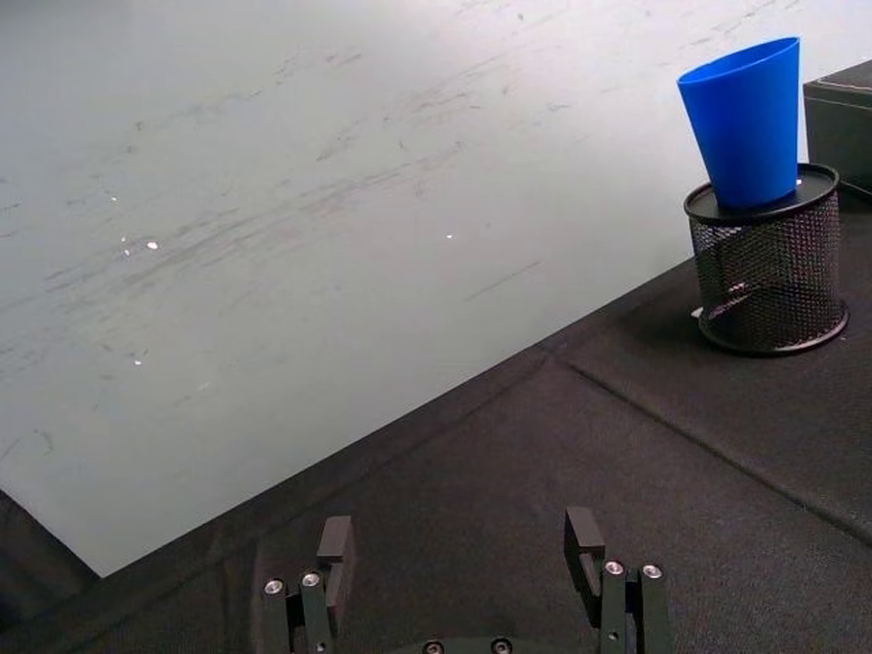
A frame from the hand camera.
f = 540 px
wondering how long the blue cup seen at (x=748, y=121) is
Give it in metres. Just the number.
0.10
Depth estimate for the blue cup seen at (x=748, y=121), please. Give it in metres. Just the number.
0.30
